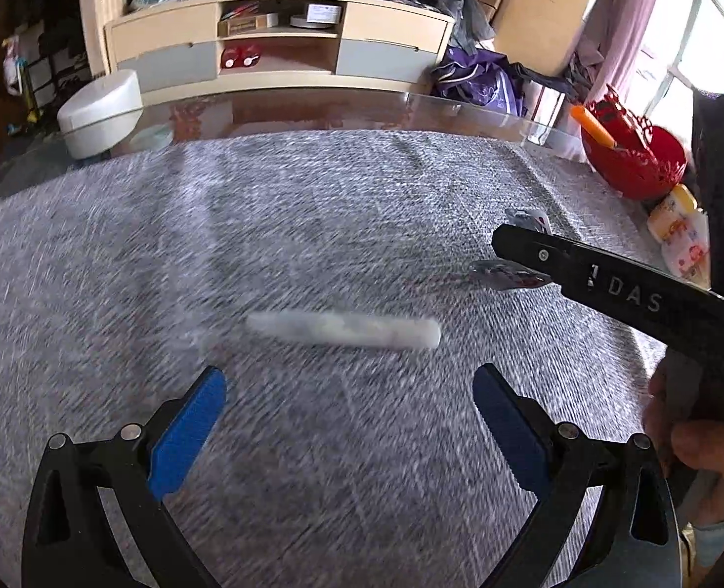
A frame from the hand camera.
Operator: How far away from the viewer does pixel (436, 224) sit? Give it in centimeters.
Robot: 19.0 cm
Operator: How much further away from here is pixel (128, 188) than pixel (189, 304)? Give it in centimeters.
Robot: 2.9 cm
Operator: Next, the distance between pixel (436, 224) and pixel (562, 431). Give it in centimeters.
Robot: 15.1 cm
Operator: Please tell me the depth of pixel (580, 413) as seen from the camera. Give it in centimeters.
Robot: 13.8 cm
